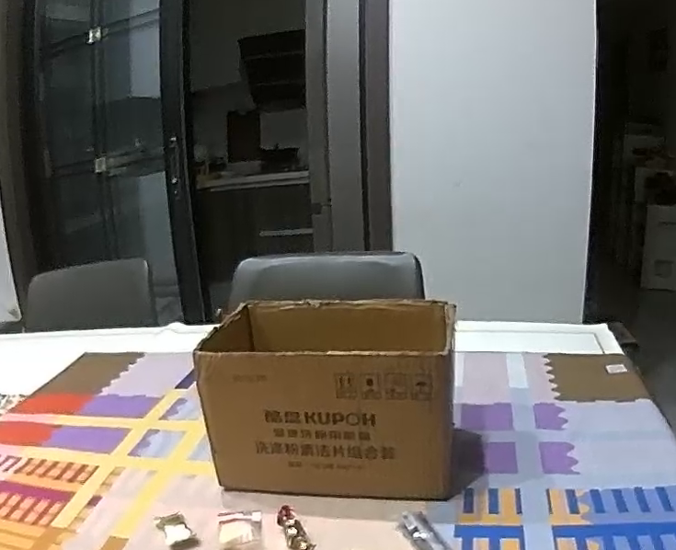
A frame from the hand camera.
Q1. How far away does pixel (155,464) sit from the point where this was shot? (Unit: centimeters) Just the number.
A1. 60.3

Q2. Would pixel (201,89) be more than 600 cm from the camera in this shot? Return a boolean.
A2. False

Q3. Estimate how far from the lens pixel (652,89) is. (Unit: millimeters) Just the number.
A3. 3701

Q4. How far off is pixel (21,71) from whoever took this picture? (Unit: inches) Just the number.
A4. 76.9

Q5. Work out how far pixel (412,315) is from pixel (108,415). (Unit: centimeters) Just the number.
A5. 45.0

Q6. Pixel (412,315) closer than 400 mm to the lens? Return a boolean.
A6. False

